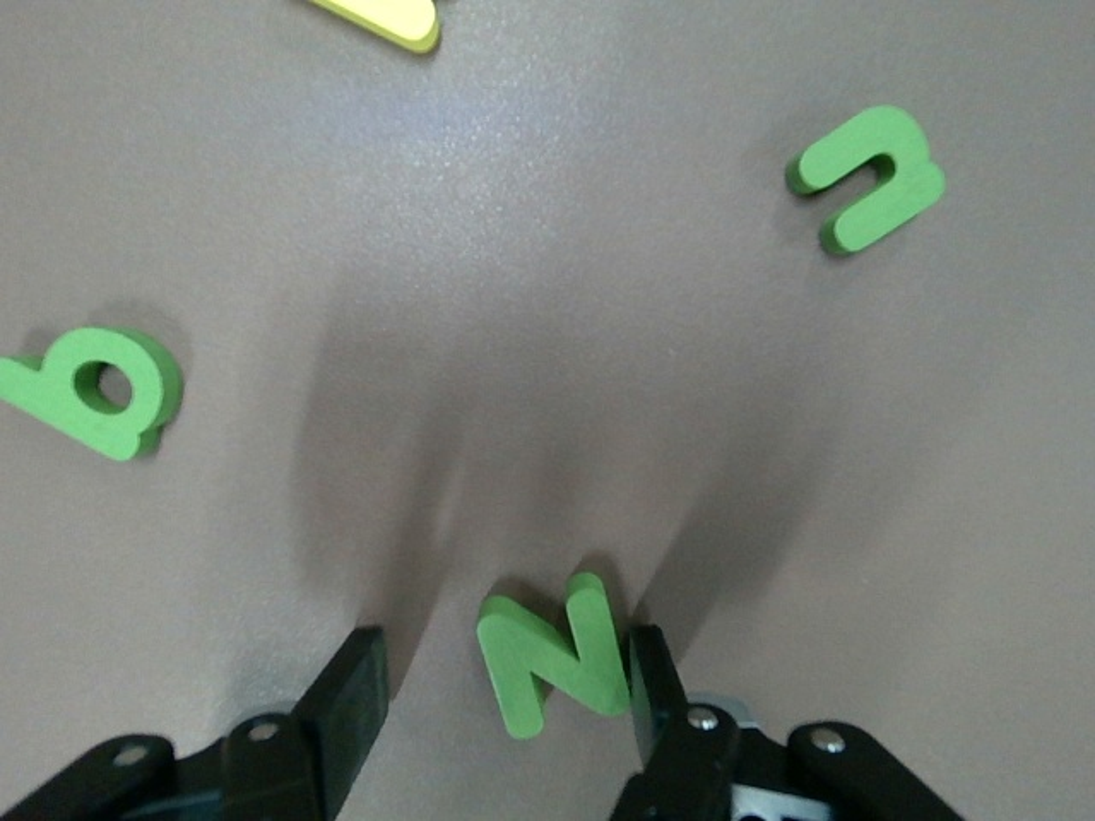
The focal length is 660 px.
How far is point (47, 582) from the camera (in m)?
0.14
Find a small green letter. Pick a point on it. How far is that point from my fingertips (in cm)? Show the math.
Where the fingertips would meet: at (507, 654), depth ≈ 16.4 cm
Small green letter: at (55, 385), depth ≈ 13.1 cm
Ahead = object depth - fingertip depth = 13.1 - 16.4 = -3.3 cm
Right of the fingertips ≈ -8.8 cm
Down from the fingertips ≈ -6.5 cm
Distance = √(ahead² + right² + down²) = √((-3.3)² + (-8.8)² + (-6.5)²) = 11.4 cm
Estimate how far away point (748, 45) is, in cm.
13.1
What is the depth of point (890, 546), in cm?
15.2
